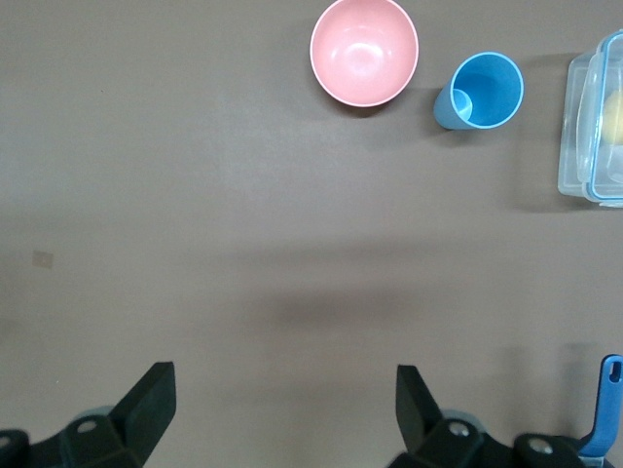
[request] Distance of point [331, 124] relative to point [75, 136]?
1: 0.365m
2: 0.247m
[reply] 1: 0.365m
[request] Camera distance of point [440, 81]?
1: 1.707m
2: 0.522m
3: 0.775m
4: 1.150m
[reply] 2: 0.522m
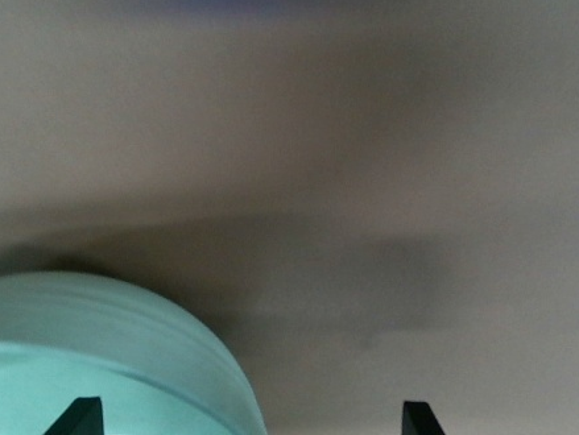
[request] Distance of point [73, 237] relative to point [226, 388]?
1: 0.071m
2: 0.034m
3: 0.149m
4: 0.315m
[reply] 1: 0.071m
[request] Camera distance of point [214, 185]?
1: 0.155m
2: 0.096m
[reply] 1: 0.155m
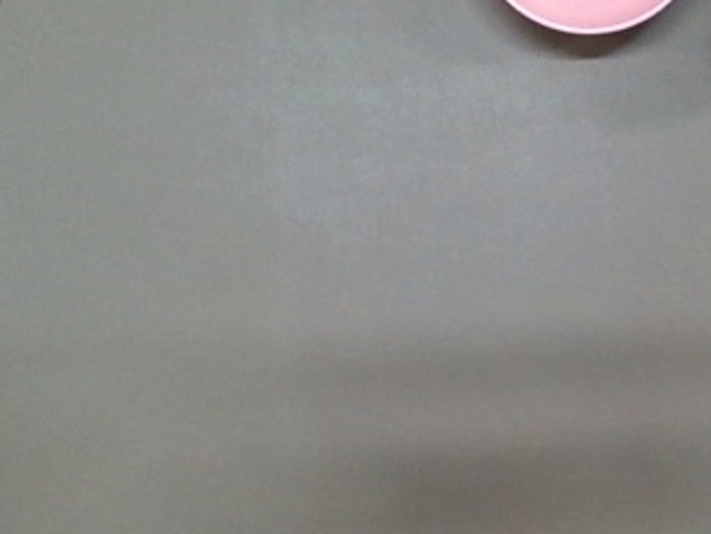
[request] Distance of point [665, 155] relative to point [299, 445]?
1: 1.276m
2: 0.299m
3: 0.144m
4: 0.617m
[reply] 2: 0.299m
[request] Camera distance of point [348, 528]?
1: 0.400m
2: 0.571m
[reply] 2: 0.571m
